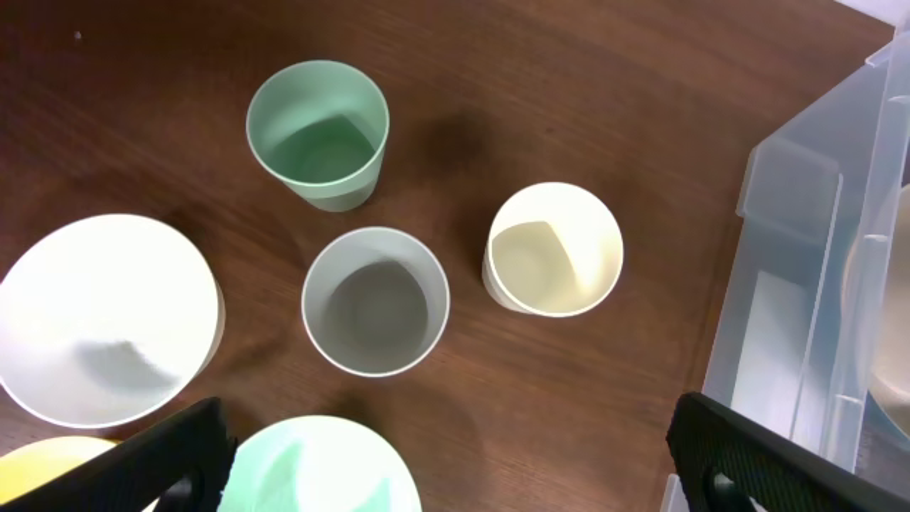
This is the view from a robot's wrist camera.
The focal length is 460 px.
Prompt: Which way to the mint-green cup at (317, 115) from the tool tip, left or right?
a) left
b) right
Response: a)

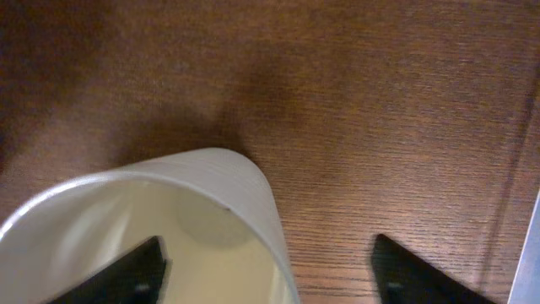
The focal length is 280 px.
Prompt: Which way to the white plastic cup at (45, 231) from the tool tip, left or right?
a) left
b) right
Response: a)

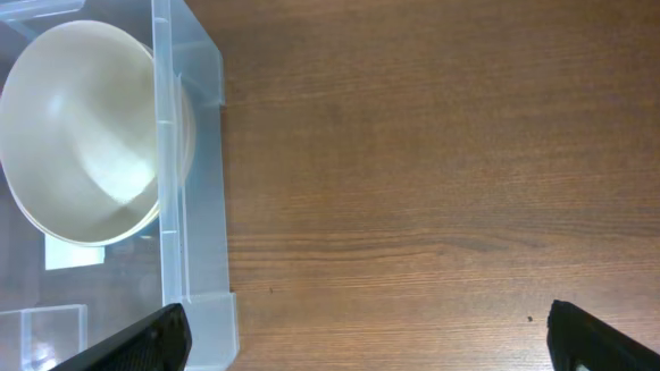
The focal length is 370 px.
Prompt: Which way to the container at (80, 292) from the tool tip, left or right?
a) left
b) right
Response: a)

